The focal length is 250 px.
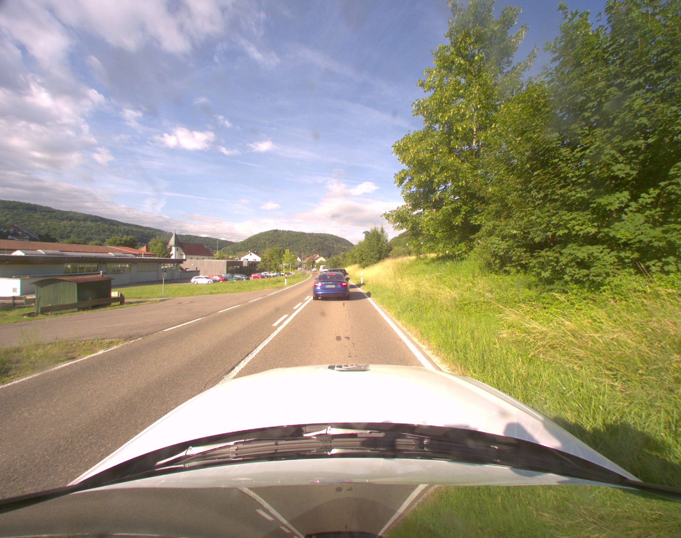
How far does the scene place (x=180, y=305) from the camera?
13.1 m

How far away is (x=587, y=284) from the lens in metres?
6.73

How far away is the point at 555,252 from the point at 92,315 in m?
17.2

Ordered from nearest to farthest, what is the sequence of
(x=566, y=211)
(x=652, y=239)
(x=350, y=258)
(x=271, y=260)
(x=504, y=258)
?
(x=652, y=239) → (x=566, y=211) → (x=504, y=258) → (x=271, y=260) → (x=350, y=258)

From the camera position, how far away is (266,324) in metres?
6.99

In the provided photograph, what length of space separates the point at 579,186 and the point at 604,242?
5.48 ft

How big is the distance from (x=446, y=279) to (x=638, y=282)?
6.91 m

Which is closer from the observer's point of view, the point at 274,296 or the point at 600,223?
the point at 600,223

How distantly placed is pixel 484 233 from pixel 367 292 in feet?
26.4

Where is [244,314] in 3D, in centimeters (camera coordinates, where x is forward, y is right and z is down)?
(868, -344, 159)

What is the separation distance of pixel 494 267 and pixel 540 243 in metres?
1.84

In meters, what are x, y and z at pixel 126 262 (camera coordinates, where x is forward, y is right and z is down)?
(47.72, -41.02, -0.90)

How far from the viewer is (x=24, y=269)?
3327 centimetres

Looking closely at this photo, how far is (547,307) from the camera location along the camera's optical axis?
6.68 m

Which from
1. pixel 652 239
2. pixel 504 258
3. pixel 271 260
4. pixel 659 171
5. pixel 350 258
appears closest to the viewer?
pixel 652 239

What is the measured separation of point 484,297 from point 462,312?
0.81m

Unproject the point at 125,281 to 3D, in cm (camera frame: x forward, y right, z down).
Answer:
(4603, -3968, 248)

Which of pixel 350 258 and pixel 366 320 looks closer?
pixel 366 320

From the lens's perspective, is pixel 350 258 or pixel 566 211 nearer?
pixel 566 211

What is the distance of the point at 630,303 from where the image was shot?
543 centimetres

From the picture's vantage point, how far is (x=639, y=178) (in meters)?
6.15

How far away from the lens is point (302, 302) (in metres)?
11.8

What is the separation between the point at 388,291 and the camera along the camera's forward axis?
14.0m
